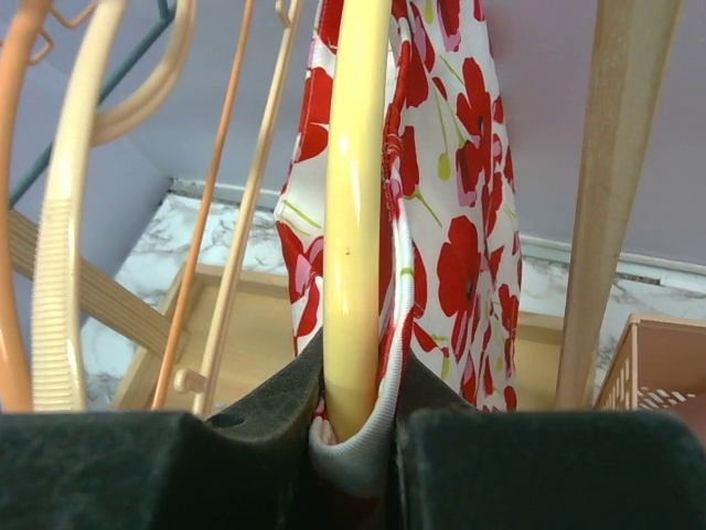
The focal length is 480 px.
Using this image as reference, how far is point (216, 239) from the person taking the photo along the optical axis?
801mm

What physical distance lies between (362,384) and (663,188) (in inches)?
19.24

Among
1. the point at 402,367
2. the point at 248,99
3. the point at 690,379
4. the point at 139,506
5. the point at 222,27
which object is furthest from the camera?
the point at 248,99

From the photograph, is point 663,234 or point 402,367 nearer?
point 402,367

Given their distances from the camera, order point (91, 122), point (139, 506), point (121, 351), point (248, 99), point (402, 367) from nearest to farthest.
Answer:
point (139, 506) → point (402, 367) → point (91, 122) → point (248, 99) → point (121, 351)

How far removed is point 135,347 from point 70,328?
664mm

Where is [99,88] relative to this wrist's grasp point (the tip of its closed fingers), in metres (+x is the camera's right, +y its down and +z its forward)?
(-0.085, -0.077, 0.010)

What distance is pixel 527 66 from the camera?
400 millimetres

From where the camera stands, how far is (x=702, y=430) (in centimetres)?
30.6

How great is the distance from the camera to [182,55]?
197 millimetres

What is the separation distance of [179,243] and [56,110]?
0.264 m

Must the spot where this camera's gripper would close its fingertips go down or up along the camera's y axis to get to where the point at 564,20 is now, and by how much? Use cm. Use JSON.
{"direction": "up", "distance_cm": 20.5}

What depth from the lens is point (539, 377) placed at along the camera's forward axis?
52.0 centimetres

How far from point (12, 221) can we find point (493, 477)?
22.06 inches

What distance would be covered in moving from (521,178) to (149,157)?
2.214 feet

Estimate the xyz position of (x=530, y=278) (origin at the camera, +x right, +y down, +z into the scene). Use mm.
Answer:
(223, 17, 589)

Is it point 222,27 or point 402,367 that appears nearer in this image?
point 402,367

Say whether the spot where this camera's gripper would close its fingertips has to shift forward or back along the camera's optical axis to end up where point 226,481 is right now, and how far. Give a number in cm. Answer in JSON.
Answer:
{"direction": "back", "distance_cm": 11.2}

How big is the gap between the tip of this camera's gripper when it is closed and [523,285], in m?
0.487

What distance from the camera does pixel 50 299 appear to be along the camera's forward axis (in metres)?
0.139

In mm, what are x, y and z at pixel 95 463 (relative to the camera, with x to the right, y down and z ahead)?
(-17, 13, 33)

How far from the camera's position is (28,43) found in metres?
0.189

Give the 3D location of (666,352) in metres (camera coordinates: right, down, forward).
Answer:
(0.204, 0.057, 0.296)

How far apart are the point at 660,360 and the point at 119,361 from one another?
2.325 ft

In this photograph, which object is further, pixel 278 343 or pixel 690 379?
pixel 278 343

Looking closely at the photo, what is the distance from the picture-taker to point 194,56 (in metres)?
0.584

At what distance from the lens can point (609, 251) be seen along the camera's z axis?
0.167 m
